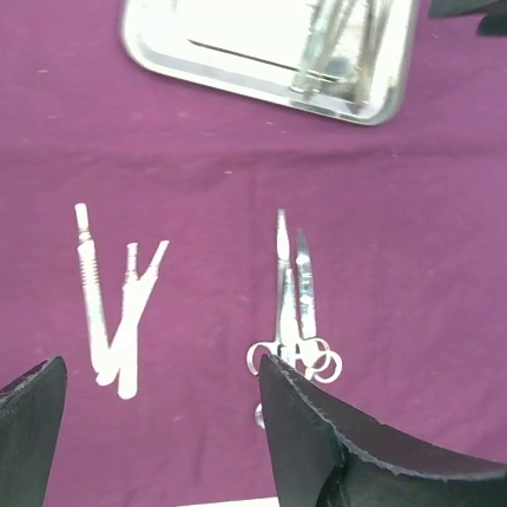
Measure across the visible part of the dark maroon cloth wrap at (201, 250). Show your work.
Real span ≈ 34.5 cm
Opposite edges: (201, 87), (201, 501)
Span in the image = 501 - 87 = 414 px
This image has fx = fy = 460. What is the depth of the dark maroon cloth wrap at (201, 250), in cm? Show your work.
Distance from the camera = focal length × real span / span in the image = 460 × 34.5 / 414 = 38.3 cm
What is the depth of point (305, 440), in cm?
9.5
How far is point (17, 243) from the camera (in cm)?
35.7
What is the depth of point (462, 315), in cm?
42.4
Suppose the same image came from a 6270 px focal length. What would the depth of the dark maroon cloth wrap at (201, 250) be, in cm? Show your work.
Distance from the camera = focal length × real span / span in the image = 6270 × 34.5 / 414 = 522.5 cm
